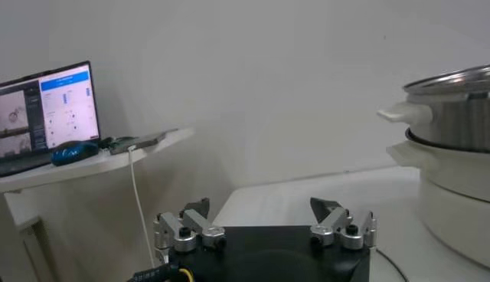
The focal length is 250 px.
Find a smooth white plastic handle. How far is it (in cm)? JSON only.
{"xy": [412, 113], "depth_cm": 31.3}
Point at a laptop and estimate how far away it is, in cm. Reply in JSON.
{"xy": [48, 109], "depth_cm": 73.4}
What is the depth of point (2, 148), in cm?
76.1
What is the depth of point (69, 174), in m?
0.390
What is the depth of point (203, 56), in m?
0.712
